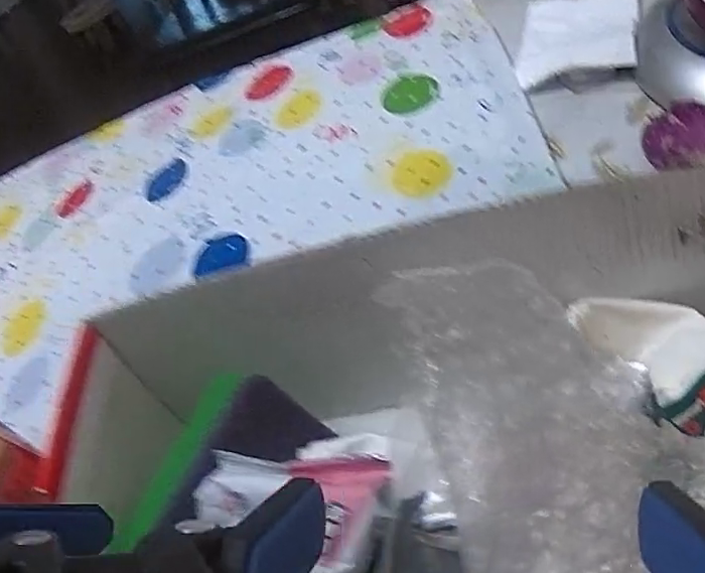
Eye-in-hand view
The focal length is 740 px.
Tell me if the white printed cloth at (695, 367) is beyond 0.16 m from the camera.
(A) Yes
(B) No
(A)
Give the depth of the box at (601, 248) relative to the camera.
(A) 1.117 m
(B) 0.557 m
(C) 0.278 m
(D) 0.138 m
(C)
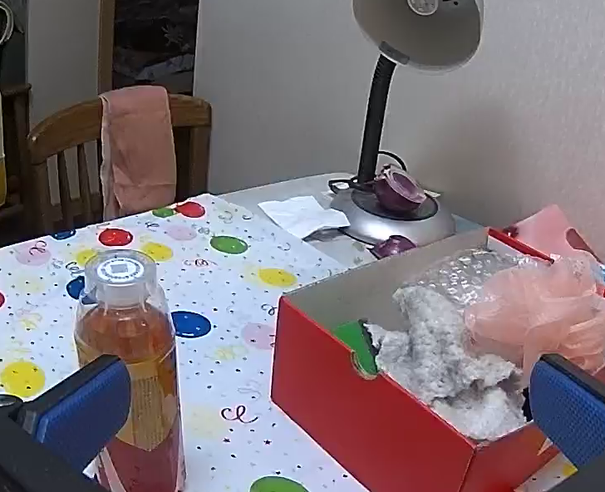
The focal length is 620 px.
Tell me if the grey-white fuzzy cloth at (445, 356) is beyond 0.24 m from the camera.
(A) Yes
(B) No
(A)
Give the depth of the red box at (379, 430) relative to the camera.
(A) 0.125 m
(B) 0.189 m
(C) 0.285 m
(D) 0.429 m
(D)
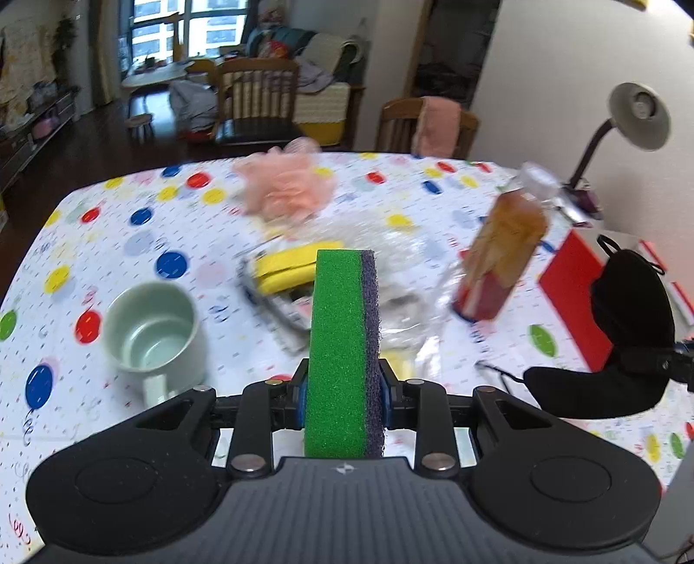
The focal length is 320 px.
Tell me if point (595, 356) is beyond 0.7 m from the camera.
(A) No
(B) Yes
(A)
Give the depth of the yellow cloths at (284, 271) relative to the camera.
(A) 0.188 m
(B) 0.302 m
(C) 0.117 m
(B)
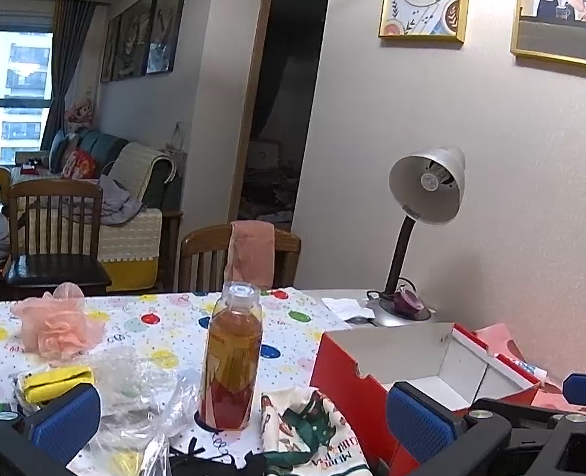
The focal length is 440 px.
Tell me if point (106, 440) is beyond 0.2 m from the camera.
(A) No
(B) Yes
(B)
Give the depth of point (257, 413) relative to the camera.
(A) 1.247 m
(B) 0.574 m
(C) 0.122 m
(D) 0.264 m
(B)
